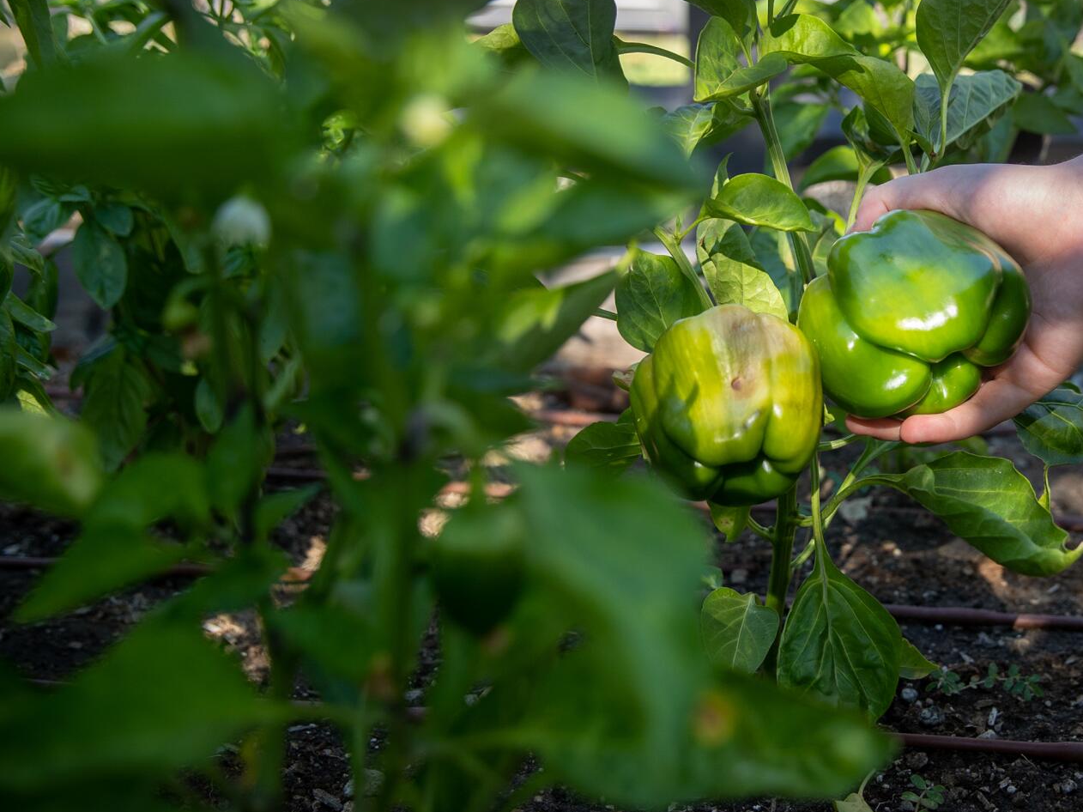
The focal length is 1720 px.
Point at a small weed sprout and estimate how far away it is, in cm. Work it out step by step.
Pixel: (990, 682)
Opposite edges: (934, 679), (1040, 684)
Apparent size = √((1040 − 934)² + (684 − 679)²) = 106 px
Actual size ≈ 4.5 cm
Distance from the camera = focal length × actual size ÷ apparent size = 1720 × 4.5 ÷ 106 = 73.0 cm
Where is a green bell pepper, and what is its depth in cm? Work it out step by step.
Pixel: (911, 313)
Opposite edges: (820, 358), (1016, 263)
Apparent size = √((1016 − 820)² + (358 − 263)²) = 218 px
Actual size ≈ 8.2 cm
Distance from the camera = focal length × actual size ÷ apparent size = 1720 × 8.2 ÷ 218 = 64.7 cm
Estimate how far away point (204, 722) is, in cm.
37.8
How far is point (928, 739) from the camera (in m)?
0.69
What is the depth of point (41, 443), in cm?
39.8
